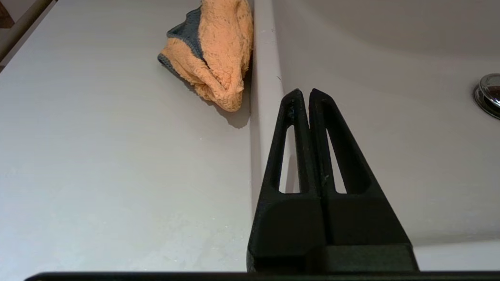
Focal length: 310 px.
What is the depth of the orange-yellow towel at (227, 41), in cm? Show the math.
True size ≈ 7.3 cm
Edge pixels: (190, 85), (252, 14)
Apparent size = √((252 - 190)² + (85 - 14)²) = 94 px
Depth = focal length × true size / apparent size = 310 × 7.3 / 94 = 24.1 cm
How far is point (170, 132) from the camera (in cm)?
24.3
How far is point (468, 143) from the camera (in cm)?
28.3
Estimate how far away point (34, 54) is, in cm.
29.9
